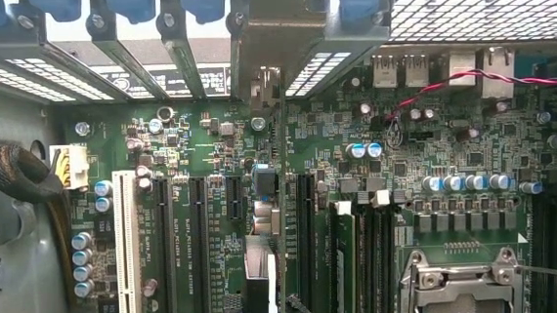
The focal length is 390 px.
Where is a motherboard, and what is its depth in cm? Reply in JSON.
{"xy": [406, 235], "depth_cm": 22.8}
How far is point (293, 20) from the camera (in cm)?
10.9
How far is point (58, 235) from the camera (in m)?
0.21
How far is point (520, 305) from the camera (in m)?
0.23
